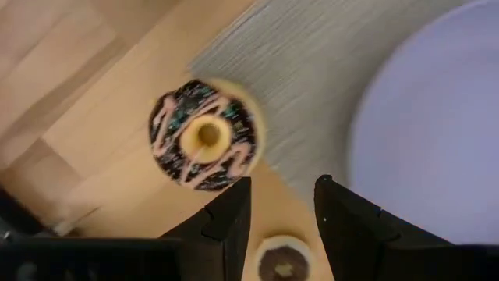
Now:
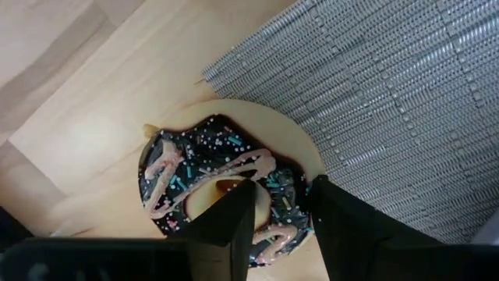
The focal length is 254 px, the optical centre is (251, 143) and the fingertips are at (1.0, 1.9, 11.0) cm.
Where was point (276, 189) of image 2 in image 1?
[232, 116]
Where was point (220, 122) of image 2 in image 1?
[196, 82]
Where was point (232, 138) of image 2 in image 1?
[202, 89]
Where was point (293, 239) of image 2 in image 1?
[250, 149]
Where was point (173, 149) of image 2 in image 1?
[171, 100]
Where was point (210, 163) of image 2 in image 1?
[191, 106]
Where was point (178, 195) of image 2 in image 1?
[174, 132]
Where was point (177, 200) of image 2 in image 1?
[174, 136]
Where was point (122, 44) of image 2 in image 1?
[135, 56]
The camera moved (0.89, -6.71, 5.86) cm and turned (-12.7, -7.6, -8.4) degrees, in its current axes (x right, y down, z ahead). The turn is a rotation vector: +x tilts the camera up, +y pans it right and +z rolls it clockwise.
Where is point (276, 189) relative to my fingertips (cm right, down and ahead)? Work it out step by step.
Same point in image 1: (232, 116)
Lens distortion: small
Without the rotation = (232, 116) rotated by (12.7, 7.6, 8.4) degrees = (274, 57)
Parallax in y = 57 - 189 = -132 px
Pixels from centre = 57 - 143 = -86 px
Depth = (focal length × move down - pixels from centre × move ahead) / parallax = (254 × (-6.71) - (-86) × 5.86) / (-132) = (-1704.34 - (-503.96)) / (-132) = -1200.38 / (-132) = 9.1 cm
Right of the camera = (x - centre x) × depth / focal length = (276 - 251) × 9.1 / 254 = 0.9 cm
Down from the camera = (y - centre y) × depth / focal length = (189 - 143) × 9.1 / 254 = 1.6 cm
From the fingertips = (right, down, depth) - fingertips = (0.9, 1.6, 9.1) - (1.0, 1.9, 11.0) = (-0.1, -0.3, -1.9) cm
Between the fingers? yes
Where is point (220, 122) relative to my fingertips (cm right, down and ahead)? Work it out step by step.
Same point in image 1: (196, 82)
Lens distortion: small
Without the rotation = (196, 82) rotated by (12.7, 7.6, 8.4) degrees = (242, 14)
Parallax in y = 14 - 122 = -108 px
Pixels from centre = 14 - 143 = -129 px
Depth = (focal length × move down - pixels from centre × move ahead) / parallax = (254 × (-6.71) - (-129) × 5.86) / (-108) = (-1704.34 - (-755.94)) / (-108) = -948.4 / (-108) = 8.8 cm
Right of the camera = (x - centre x) × depth / focal length = (220 - 251) × 8.8 / 254 = -1.1 cm
Down from the camera = (y - centre y) × depth / focal length = (122 - 143) × 8.8 / 254 = -0.7 cm
From the fingertips = (right, down, depth) - fingertips = (-1.1, -0.7, 8.8) - (1.0, 1.9, 11.0) = (-2.1, -2.6, -2.2) cm
Between the fingers? no
